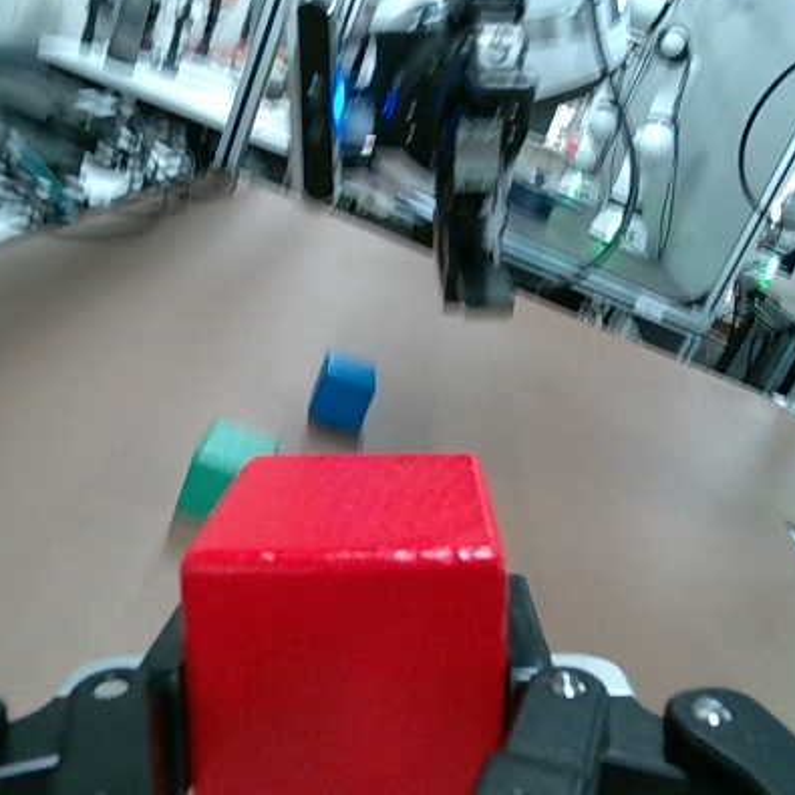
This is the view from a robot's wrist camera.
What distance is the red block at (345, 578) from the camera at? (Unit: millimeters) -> around 113 millimeters
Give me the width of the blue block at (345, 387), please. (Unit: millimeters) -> around 54 millimeters
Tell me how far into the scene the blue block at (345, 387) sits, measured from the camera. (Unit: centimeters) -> around 71.9 centimeters
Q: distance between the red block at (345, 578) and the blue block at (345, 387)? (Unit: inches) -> around 23.9 inches
